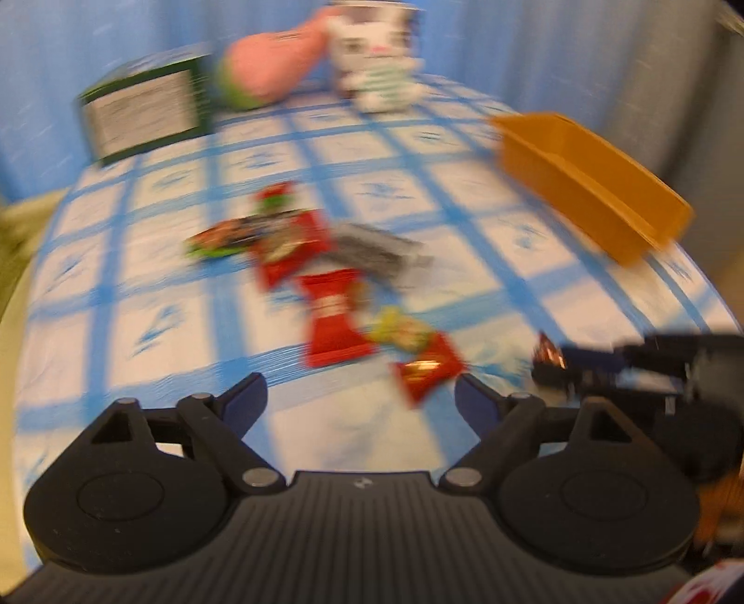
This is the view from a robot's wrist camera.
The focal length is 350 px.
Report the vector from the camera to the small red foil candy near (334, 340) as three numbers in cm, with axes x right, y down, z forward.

[-1.9, 3.1, 22.9]

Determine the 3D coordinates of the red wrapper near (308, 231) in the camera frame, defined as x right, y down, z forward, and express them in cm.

[-4.2, -4.9, 26.6]

